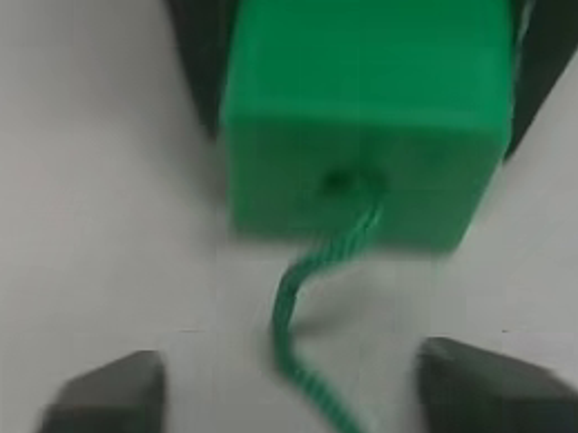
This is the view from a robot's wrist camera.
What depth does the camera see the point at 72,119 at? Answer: 12.0 centimetres
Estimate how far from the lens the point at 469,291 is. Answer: 10.8 centimetres
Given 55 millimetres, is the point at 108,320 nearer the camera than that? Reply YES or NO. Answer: NO
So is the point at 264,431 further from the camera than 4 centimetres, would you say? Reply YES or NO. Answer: YES
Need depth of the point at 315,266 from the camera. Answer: 10.3 centimetres
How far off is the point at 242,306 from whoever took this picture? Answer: 10.6 centimetres
